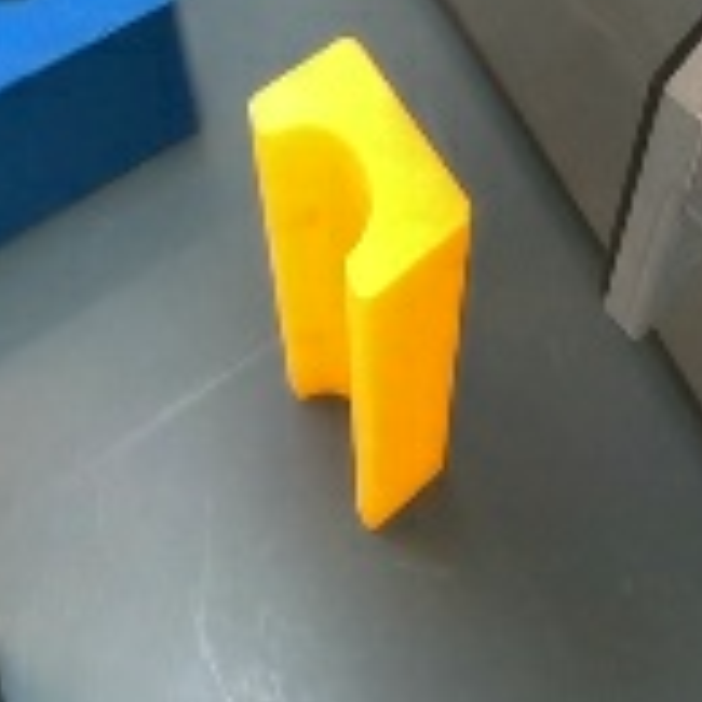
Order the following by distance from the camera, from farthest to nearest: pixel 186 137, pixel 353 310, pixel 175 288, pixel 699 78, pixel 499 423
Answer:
pixel 186 137 → pixel 175 288 → pixel 499 423 → pixel 353 310 → pixel 699 78

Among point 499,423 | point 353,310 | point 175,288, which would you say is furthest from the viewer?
point 175,288

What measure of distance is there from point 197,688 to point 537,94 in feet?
0.601

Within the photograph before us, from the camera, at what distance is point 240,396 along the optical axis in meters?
0.272

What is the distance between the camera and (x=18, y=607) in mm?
251

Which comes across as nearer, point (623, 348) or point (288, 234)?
point (288, 234)

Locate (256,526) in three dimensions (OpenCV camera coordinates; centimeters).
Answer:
(-2.8, 3.8, 25.7)

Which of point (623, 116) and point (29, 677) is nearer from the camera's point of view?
point (29, 677)

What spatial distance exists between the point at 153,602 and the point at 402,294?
0.119m

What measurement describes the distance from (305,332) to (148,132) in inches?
3.84

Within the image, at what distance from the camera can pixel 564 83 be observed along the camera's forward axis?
28.7cm

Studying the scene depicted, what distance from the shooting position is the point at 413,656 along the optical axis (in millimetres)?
242

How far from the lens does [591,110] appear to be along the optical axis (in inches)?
11.01

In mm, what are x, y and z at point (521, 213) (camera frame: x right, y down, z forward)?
(60, -37, 294)

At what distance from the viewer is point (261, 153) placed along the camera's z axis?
191 mm

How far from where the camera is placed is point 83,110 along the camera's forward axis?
27.9 centimetres

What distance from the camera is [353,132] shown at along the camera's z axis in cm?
18.2

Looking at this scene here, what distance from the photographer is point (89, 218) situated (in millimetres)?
300

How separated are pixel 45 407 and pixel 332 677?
0.363 ft

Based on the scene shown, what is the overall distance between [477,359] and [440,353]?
0.072 m

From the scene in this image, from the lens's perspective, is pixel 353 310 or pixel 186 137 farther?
pixel 186 137

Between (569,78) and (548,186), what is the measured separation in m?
0.030

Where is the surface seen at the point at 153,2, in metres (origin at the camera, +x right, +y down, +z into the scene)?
(-0.064, -0.085, 0.268)
